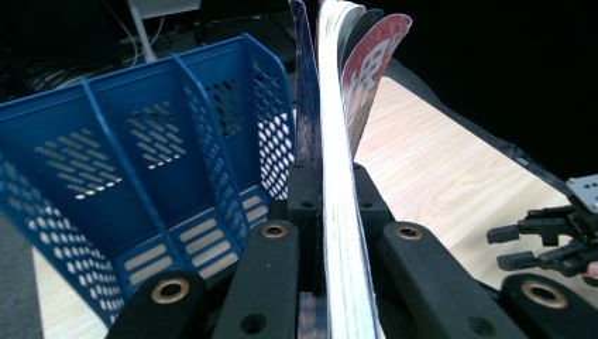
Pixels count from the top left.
How far does the spot at column 226, row 163 lie from the point of view of this shot?
Answer:
31.2 cm
distance from camera to the spot at column 539, row 264?
Answer:
37.5 cm
Which is the more distant of the spot at column 398, row 141 and the spot at column 519, row 229?
Answer:
the spot at column 398, row 141
How far is the spot at column 109, row 187 from where the picture was taken?
Answer:
36.7 cm
Let me know the depth of the spot at column 523, row 151.
Answer:
132.6 cm
How far does the spot at column 7, row 201 lie from the point of view of this shot?
Answer:
22.8 cm
Estimate how far the spot at column 7, row 201 lies from the spot at column 398, row 141 in the physical scene.
Answer:
59.0 cm
